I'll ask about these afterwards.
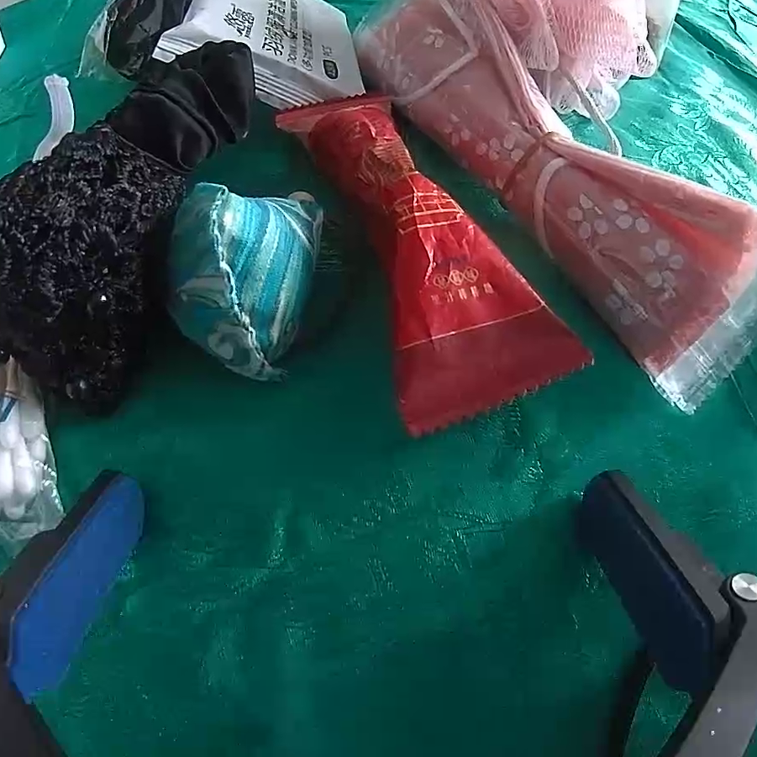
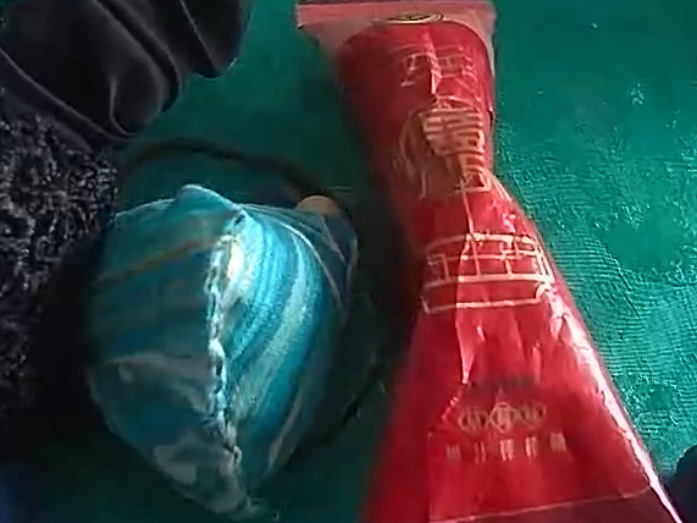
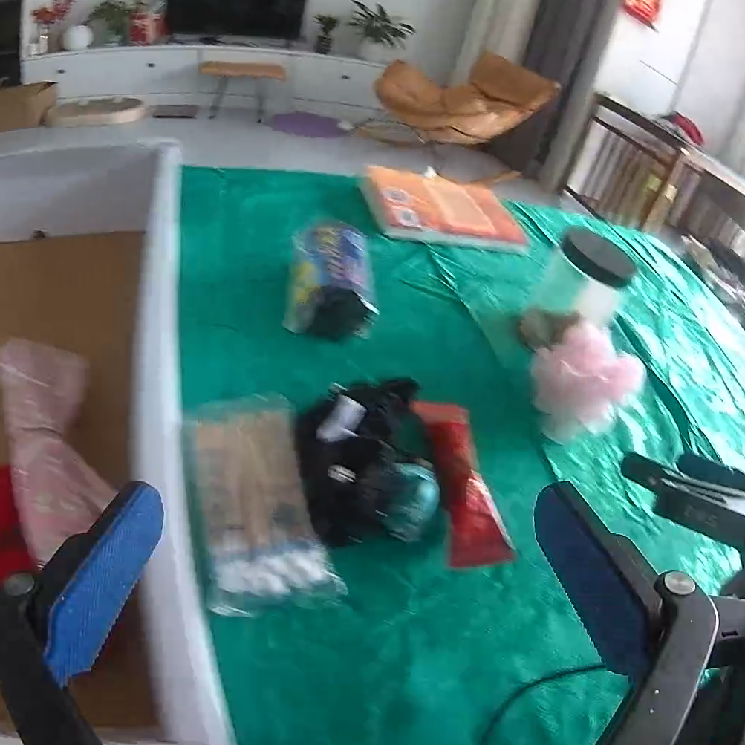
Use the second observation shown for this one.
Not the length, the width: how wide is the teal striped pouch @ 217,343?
Roughly 1.4 inches.
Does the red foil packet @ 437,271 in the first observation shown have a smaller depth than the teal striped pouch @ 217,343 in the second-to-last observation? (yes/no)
No.
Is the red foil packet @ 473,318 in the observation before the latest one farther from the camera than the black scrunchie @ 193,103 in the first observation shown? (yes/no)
No.
